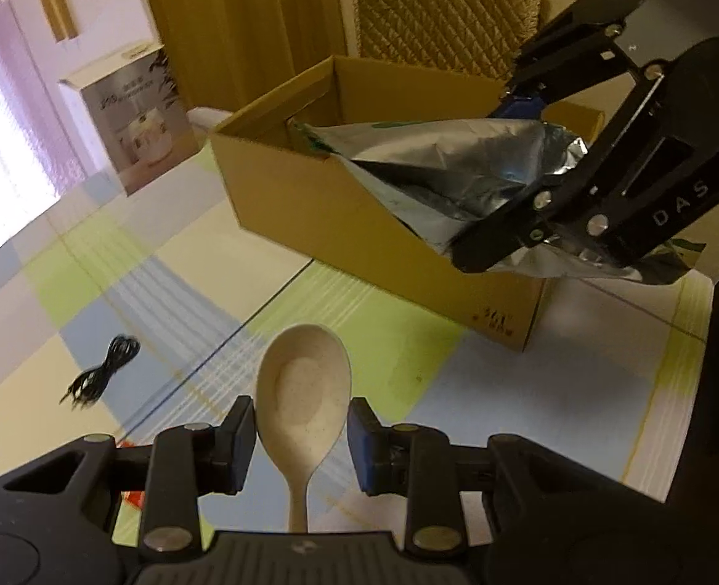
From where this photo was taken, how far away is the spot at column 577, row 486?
7.6 centimeters.
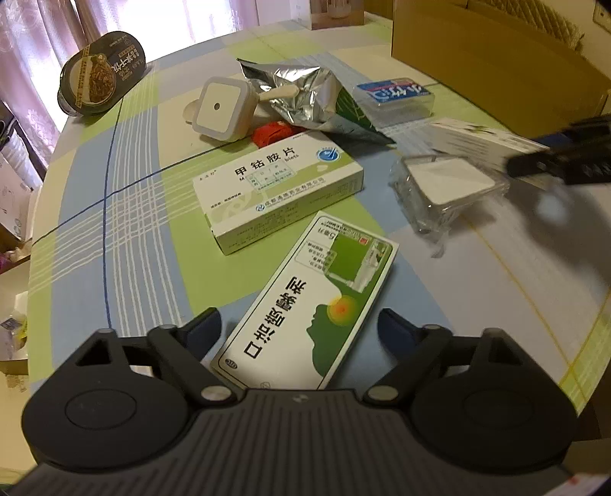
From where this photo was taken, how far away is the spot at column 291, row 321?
14.1 centimeters.
